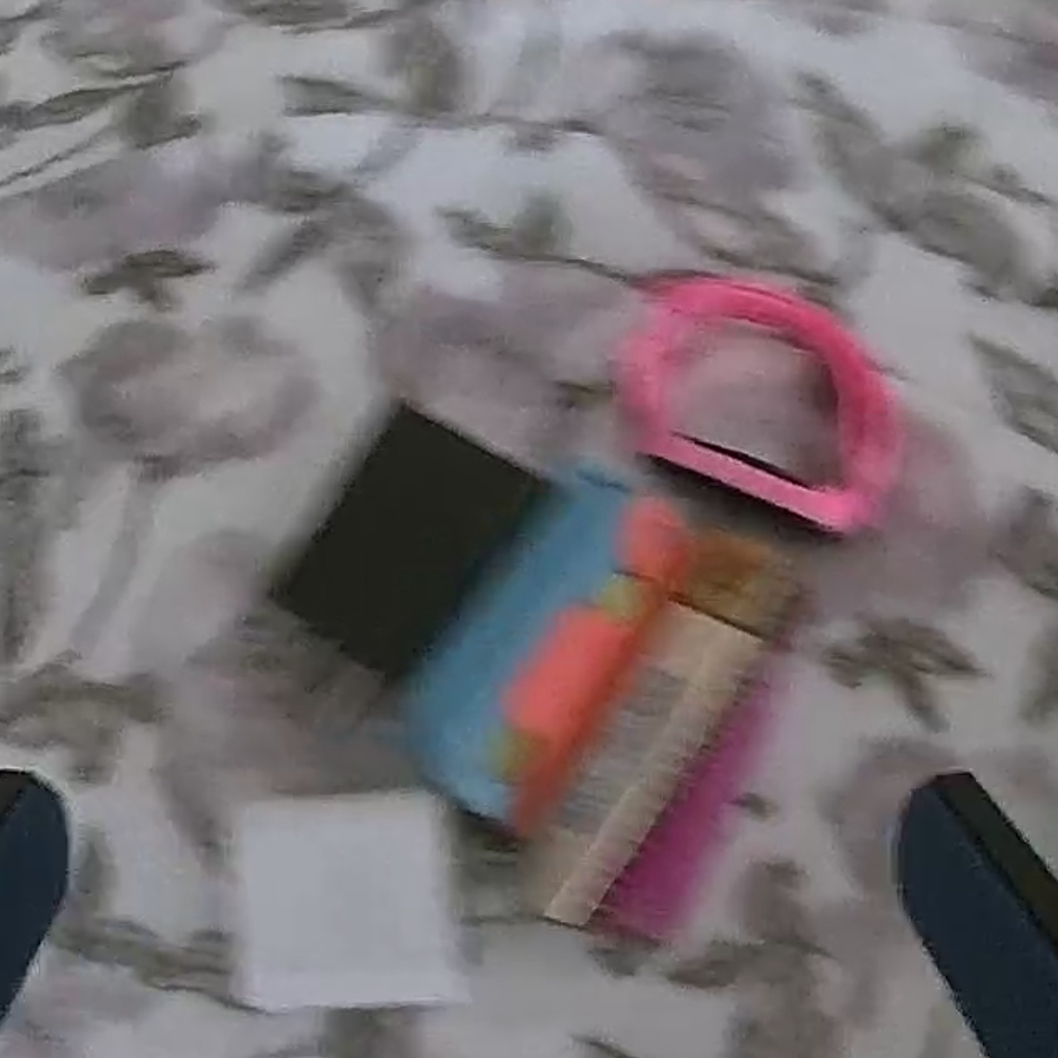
Which way, left or right, is the wrong direction to pan the camera to centre the pink clip?
=> Left.
Would a person facing the camera need to reach to their right to get the pink clip?
=> No.
